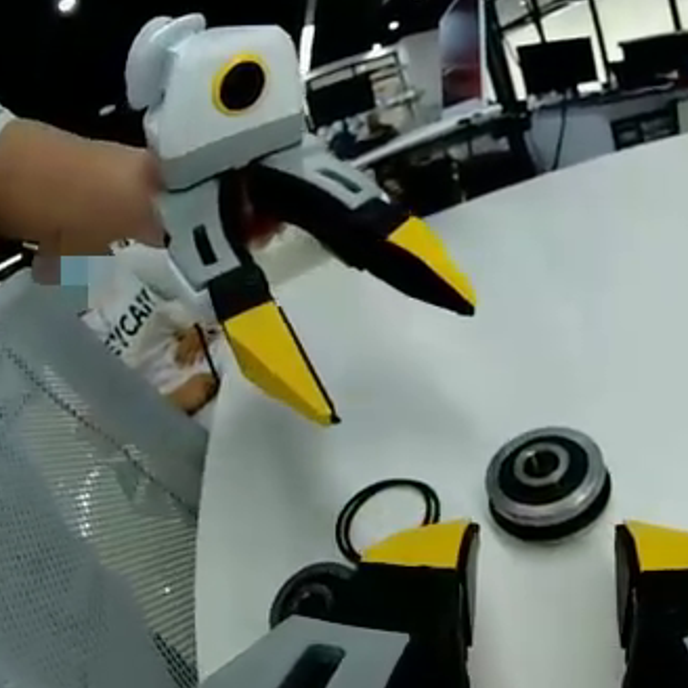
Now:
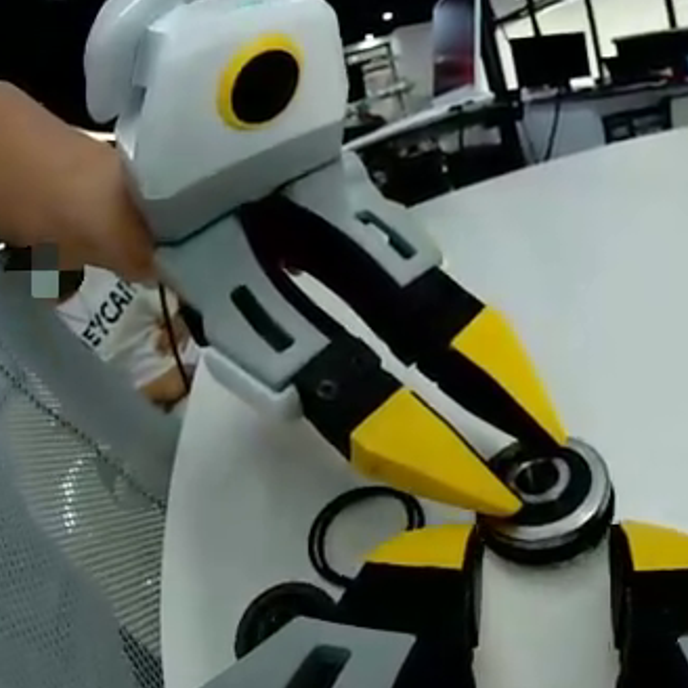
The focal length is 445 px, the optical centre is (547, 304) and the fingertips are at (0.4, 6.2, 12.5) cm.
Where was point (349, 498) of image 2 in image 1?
[373, 489]
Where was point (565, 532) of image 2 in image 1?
[564, 510]
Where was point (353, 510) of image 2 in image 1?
[377, 501]
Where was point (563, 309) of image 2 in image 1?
[569, 313]
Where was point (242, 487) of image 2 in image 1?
[274, 480]
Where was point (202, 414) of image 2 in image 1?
[232, 409]
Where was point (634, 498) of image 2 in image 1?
[639, 497]
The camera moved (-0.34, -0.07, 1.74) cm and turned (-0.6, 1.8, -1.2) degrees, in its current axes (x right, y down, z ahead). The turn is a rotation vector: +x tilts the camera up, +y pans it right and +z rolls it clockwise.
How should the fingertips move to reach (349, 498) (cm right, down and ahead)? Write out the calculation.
Same point in image 1: (373, 489)
Lens distortion: too large to triangulate
Depth by eye ~ 14.6 cm
Right of the camera ~ -7.6 cm
Down from the camera ~ 7.4 cm
Offset = (right, down, depth) - fingertips = (-7.6, 7.4, 14.6) - (0.4, 6.2, 12.5) = (-8.0, 1.2, 2.1) cm
Between the fingers? no
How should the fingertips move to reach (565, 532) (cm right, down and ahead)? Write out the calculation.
Same point in image 1: (564, 510)
Lens distortion: too large to triangulate
Depth by eye ~ 10.8 cm
Right of the camera ~ 0.5 cm
Down from the camera ~ 6.1 cm
Offset = (right, down, depth) - fingertips = (0.5, 6.1, 10.8) - (0.4, 6.2, 12.5) = (0.1, -0.1, -1.7) cm
Between the fingers? yes
